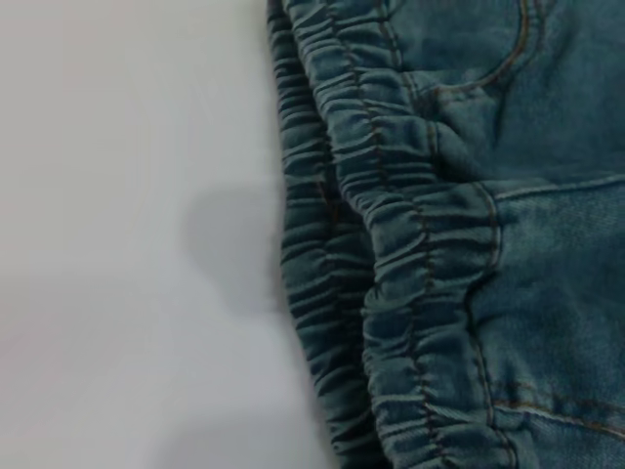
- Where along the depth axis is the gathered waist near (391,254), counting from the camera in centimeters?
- ~21.0 cm
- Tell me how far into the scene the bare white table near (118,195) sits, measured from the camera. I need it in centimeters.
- ~23.6 cm
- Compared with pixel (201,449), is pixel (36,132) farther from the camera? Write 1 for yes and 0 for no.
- 1
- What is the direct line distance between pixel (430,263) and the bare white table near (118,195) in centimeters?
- ~12.3 cm
